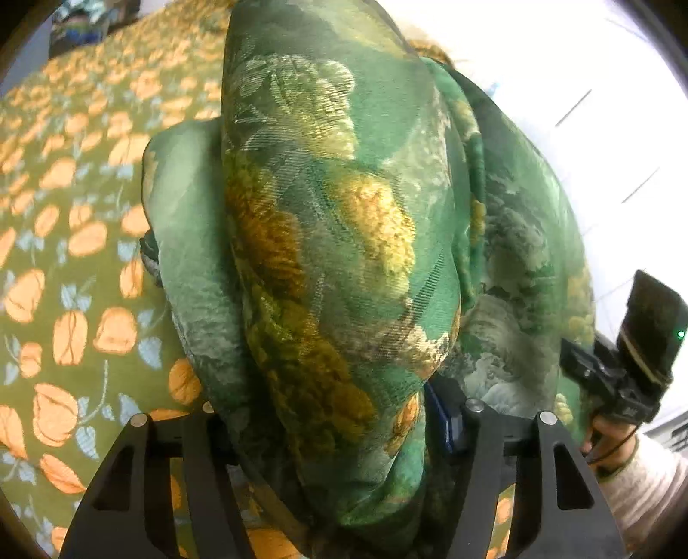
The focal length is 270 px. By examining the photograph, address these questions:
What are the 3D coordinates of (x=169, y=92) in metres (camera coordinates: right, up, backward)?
(-0.332, 0.372, -0.327)

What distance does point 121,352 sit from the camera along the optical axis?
0.161m

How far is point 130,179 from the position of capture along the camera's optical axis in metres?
0.230

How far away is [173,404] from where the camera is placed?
16.7 cm

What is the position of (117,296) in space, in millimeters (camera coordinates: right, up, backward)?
(-205, -10, -178)

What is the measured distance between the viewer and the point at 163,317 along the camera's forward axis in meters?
0.195

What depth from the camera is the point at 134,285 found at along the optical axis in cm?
19.2

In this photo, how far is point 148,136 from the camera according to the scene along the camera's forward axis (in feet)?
0.877

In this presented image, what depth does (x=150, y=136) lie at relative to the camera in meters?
0.269

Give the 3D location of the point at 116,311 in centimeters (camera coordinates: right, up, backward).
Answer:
(-20.0, -2.3, -17.3)

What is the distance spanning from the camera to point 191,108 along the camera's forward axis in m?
0.328

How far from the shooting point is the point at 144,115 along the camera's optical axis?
0.279 metres
